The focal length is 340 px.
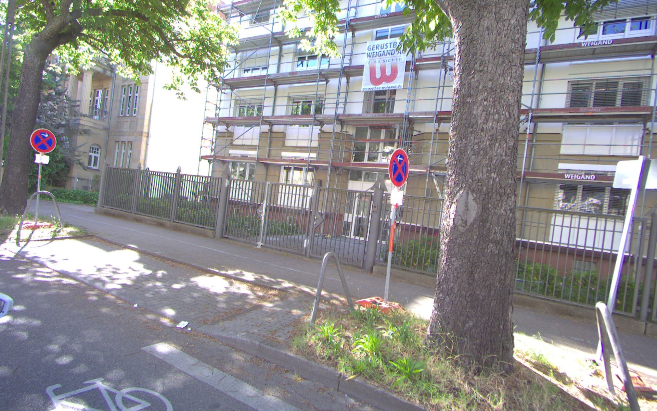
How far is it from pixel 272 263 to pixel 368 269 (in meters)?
2.38

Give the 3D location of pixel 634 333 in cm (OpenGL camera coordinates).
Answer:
(525, -197, -581)

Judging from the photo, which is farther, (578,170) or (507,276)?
(578,170)

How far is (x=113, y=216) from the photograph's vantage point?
14.0 metres

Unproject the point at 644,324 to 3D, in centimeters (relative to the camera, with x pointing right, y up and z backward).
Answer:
(547, -183, -587)

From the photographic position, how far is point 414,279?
7.83 metres

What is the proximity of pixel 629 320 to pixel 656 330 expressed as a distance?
37 centimetres

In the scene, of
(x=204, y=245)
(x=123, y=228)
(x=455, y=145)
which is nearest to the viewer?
(x=455, y=145)

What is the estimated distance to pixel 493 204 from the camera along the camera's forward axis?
3.16 m

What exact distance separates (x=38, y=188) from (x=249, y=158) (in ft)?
39.9

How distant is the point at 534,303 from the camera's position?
658 cm

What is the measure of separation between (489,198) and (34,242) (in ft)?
32.0

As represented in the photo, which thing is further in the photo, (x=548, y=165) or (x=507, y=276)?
(x=548, y=165)

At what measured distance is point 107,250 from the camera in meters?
7.96

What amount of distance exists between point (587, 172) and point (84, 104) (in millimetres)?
29980

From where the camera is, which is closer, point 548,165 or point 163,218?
point 548,165

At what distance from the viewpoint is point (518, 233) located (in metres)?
3.35

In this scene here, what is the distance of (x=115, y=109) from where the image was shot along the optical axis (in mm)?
25404

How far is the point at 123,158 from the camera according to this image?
24918 millimetres

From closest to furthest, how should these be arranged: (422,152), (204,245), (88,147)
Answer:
1. (204,245)
2. (422,152)
3. (88,147)

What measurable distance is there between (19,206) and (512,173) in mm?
12113

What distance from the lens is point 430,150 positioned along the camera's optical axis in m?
13.7

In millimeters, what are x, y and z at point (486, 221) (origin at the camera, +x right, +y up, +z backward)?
(1466, -61, -3166)
